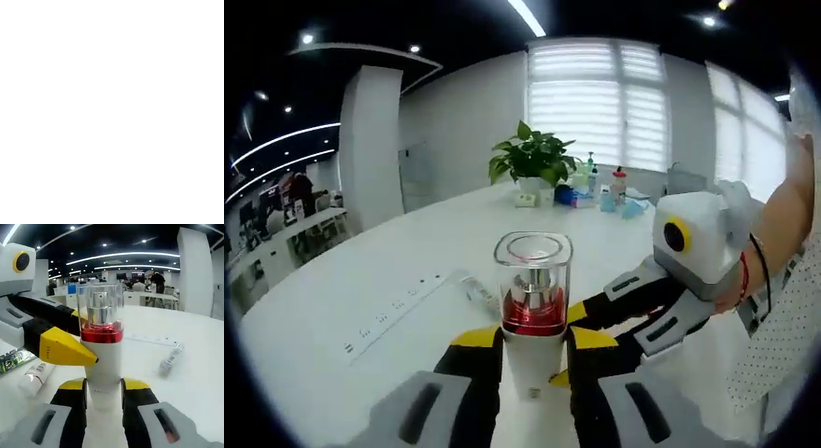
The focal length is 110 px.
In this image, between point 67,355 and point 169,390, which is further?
point 169,390

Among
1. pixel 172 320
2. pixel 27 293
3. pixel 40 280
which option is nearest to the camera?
pixel 27 293

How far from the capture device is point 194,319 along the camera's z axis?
23.58 inches

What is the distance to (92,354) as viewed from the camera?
0.088m

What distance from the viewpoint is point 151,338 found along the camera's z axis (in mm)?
366

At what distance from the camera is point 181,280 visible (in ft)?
6.653

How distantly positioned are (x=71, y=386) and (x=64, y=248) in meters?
4.928

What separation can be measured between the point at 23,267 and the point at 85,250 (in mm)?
4984

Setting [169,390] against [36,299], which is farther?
[169,390]

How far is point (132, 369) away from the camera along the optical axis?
23.3 centimetres

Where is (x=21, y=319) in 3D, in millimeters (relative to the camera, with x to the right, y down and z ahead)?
(-71, -13, 65)

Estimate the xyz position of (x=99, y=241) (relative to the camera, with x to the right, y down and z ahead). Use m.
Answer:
(-0.376, -3.350, 2.870)

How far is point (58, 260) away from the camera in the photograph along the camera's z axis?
4113 mm

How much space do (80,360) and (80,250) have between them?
506.5 centimetres

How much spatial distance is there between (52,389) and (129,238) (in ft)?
13.666

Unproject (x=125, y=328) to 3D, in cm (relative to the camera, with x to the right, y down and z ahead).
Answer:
(5.5, -3.2, 44.7)

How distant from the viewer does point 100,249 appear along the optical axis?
353.1 centimetres

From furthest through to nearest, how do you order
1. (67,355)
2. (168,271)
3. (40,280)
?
(168,271) → (40,280) → (67,355)

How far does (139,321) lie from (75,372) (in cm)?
39.2

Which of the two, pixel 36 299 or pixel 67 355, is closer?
pixel 67 355

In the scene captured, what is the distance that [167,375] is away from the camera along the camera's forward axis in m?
0.207

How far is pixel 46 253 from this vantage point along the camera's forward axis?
3080 millimetres

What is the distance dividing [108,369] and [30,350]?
6.8 centimetres
